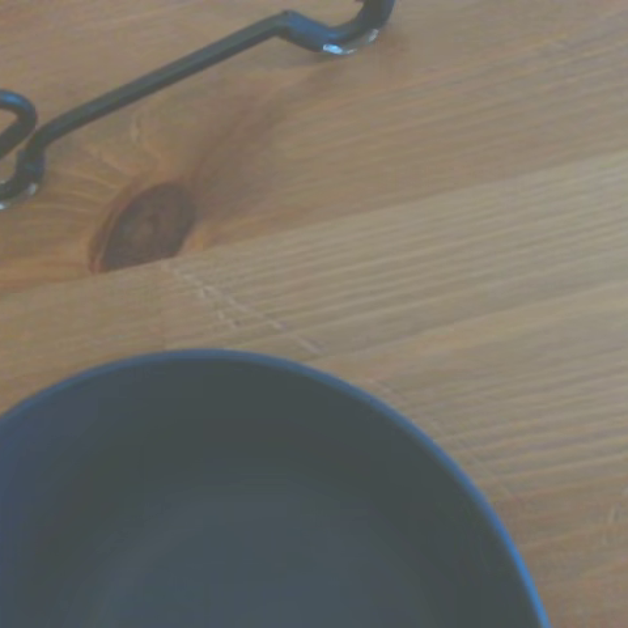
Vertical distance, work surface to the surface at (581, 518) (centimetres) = 0.0
